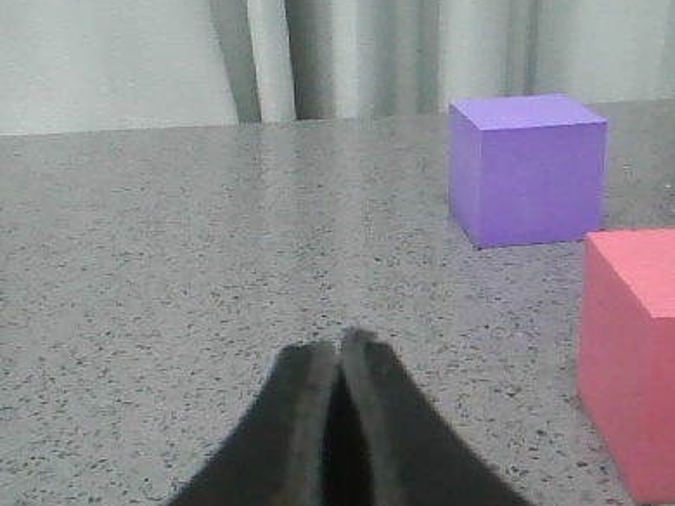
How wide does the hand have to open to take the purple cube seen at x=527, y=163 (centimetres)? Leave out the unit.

7.9

